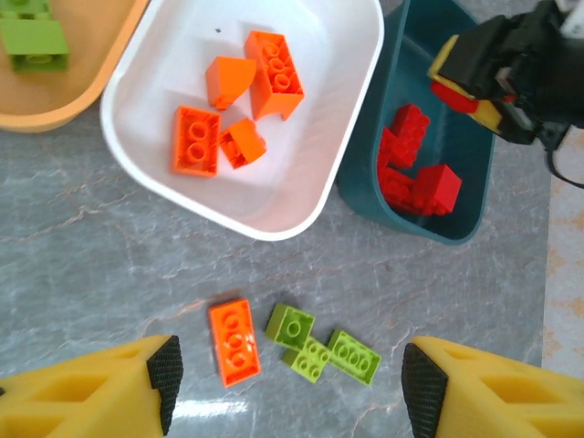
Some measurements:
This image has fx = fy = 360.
Going straight from the surface at (208, 245) to the white tub at (319, 146) covers 124 mm.
In this photo, of the surface at (497, 62) and the surface at (344, 370), the more distant one is the surface at (344, 370).
Of the surface at (183, 265) and the surface at (348, 195), the one farther from the camera is the surface at (348, 195).
